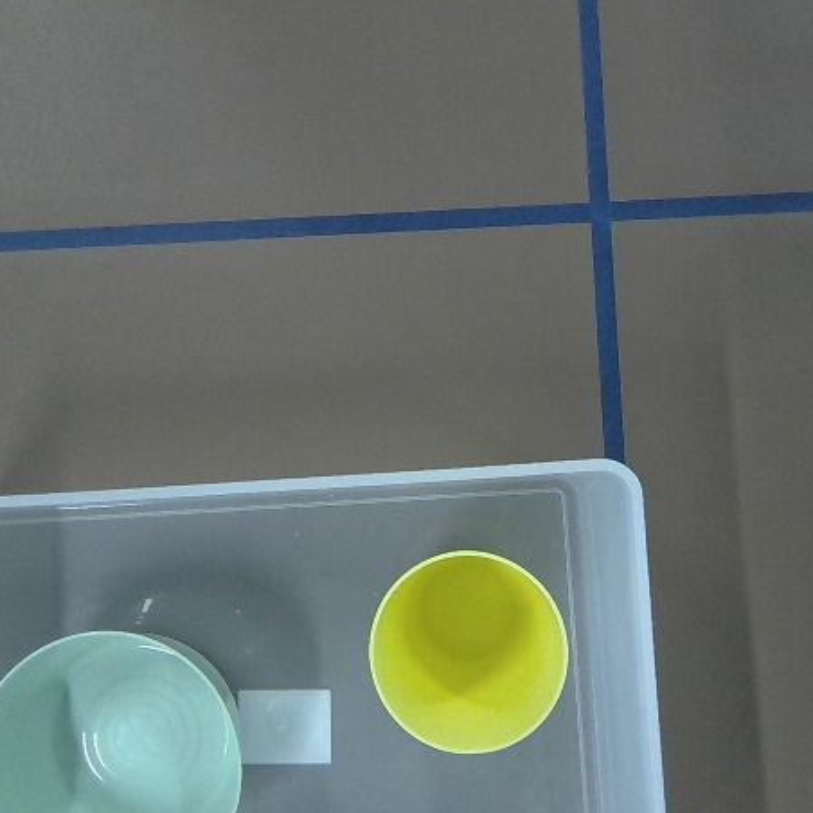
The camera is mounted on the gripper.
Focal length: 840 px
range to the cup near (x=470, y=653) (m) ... 0.402
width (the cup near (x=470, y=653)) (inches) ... 3.2
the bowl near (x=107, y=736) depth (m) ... 0.407
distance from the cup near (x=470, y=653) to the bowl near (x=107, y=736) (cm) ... 18.2
